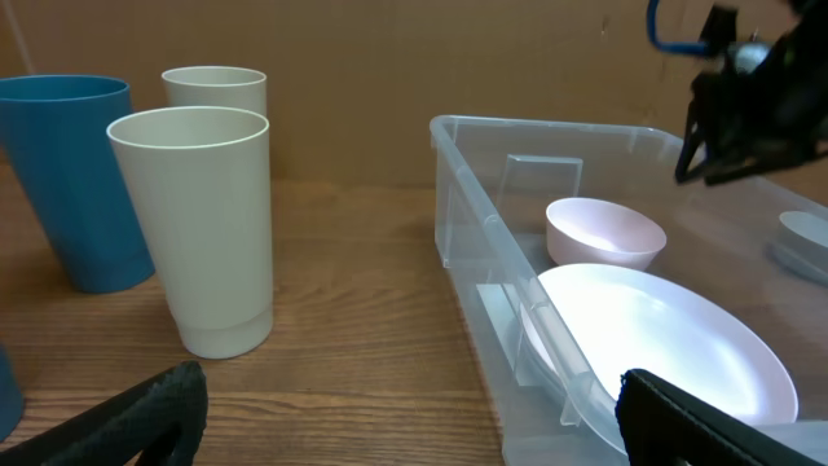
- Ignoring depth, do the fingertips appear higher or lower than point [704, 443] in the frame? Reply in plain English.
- The fingertips are higher in the frame.
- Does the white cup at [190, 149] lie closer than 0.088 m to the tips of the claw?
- No.
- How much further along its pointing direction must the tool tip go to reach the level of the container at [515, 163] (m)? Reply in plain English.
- Only counting the approach direction, the container at [515, 163] is forward of the fingertip plane by 0.386 m.
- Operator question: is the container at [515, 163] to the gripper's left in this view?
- No.
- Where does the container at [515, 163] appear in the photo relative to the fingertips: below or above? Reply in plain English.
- In the photo, the container at [515, 163] is above the fingertips.
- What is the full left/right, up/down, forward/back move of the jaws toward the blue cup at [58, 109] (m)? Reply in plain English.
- Expressed in the hand's own frame, the displacement to the blue cup at [58, 109] is 0.238 m left, 0.025 m up and 0.215 m forward.
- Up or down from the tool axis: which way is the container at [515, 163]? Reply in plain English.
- For pointing at the container at [515, 163], the required vertical shift in gripper coordinates is down.
